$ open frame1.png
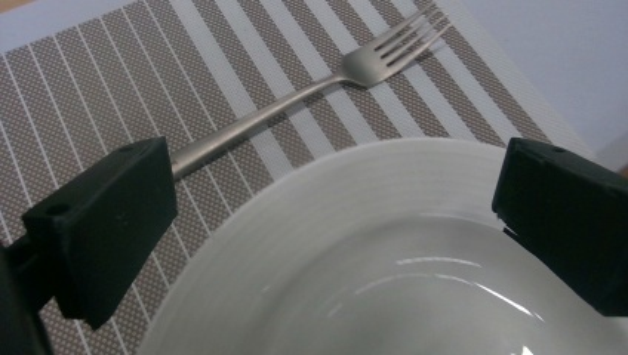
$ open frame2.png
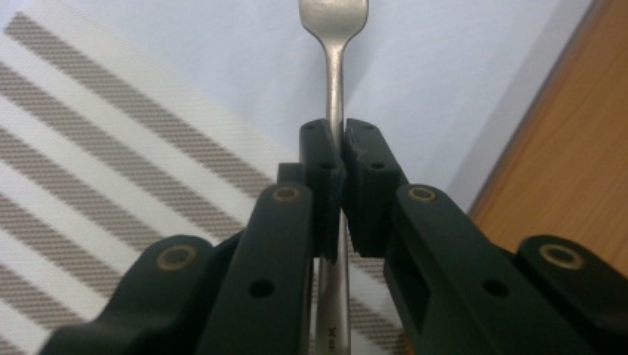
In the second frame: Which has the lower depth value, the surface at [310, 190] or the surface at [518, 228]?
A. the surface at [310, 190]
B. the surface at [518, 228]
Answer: A
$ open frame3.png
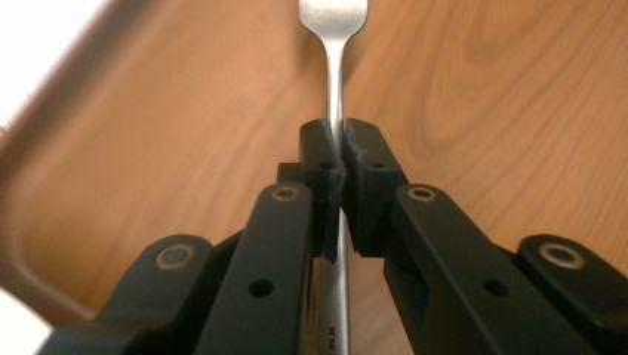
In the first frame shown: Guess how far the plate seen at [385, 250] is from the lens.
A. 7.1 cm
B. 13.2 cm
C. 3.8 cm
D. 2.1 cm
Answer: B
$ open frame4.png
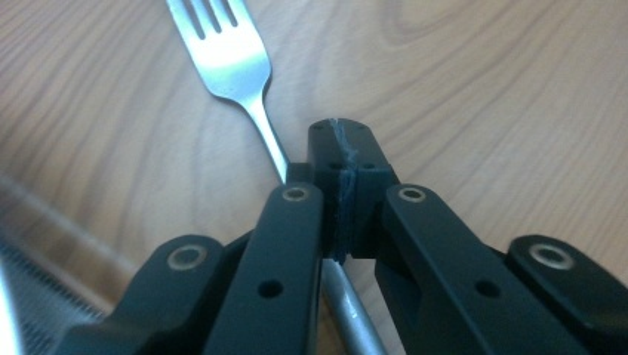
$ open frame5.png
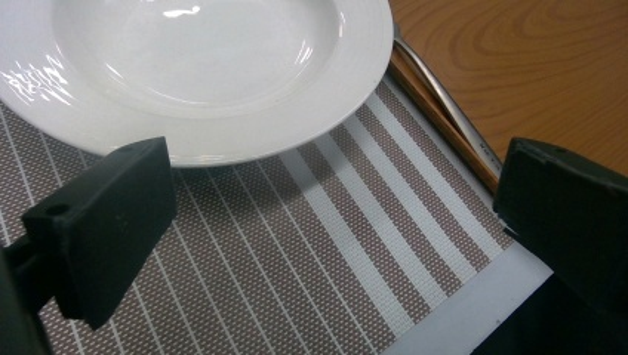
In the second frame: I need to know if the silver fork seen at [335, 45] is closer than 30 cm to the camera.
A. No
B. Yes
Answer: B
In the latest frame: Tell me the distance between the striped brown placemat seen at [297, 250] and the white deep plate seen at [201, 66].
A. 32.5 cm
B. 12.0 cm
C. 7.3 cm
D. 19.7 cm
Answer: B
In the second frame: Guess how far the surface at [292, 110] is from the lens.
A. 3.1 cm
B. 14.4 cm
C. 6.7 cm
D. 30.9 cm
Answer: B
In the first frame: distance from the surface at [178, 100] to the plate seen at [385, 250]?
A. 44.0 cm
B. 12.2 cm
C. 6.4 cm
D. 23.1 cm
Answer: B
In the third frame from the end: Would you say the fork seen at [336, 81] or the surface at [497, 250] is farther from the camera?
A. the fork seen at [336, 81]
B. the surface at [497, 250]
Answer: A
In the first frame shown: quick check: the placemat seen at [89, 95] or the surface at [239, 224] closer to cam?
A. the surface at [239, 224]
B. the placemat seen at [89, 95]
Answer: A
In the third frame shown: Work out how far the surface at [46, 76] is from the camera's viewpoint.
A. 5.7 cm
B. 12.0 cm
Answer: B
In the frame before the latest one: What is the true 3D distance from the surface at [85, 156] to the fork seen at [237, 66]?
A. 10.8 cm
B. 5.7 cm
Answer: B
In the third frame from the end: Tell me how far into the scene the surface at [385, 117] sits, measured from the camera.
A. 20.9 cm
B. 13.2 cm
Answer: B
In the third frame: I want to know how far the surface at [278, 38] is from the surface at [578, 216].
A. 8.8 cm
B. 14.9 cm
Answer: B
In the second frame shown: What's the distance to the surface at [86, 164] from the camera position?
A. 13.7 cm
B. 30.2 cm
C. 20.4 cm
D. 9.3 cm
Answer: A
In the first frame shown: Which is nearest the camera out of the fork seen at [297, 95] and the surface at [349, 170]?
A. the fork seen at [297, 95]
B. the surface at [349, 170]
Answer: B
